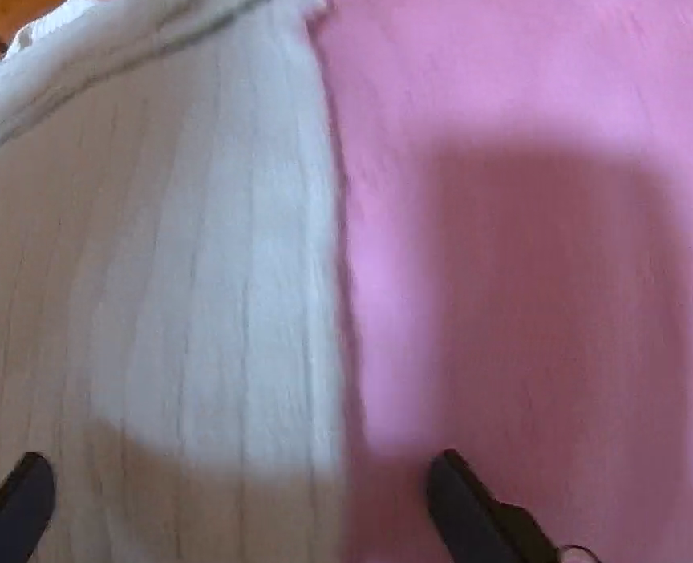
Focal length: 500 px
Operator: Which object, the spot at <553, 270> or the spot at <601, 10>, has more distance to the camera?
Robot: the spot at <601, 10>
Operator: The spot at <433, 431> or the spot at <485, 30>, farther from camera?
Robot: the spot at <485, 30>
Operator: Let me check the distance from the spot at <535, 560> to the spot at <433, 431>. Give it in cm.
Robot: approx. 5.8 cm
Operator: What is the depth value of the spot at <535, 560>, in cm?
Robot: approx. 7.8 cm
